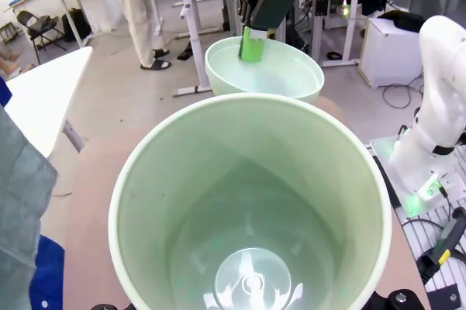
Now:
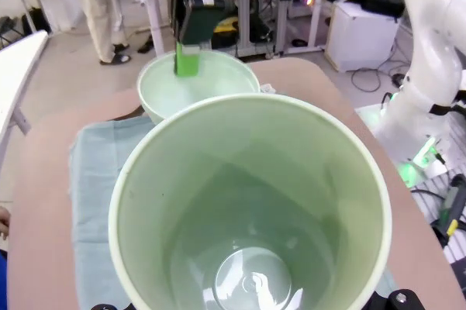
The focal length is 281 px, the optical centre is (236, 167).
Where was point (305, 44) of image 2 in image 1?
[340, 57]
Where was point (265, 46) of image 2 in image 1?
hidden
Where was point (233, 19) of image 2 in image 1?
[269, 32]
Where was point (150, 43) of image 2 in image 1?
[190, 51]
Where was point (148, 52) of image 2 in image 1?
[188, 59]
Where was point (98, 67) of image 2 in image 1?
[139, 71]
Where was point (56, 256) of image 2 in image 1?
[109, 258]
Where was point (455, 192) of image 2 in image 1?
[453, 224]
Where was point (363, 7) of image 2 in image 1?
[395, 24]
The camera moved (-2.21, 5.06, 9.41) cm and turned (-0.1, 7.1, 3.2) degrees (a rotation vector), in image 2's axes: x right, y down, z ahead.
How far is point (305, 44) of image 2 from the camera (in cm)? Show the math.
In image 1: (340, 57)
Lens distortion: too large to triangulate
Estimated depth: about 221.2 cm
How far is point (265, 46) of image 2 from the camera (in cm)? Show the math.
In image 1: hidden, so can't triangulate
Estimated depth: about 198.0 cm
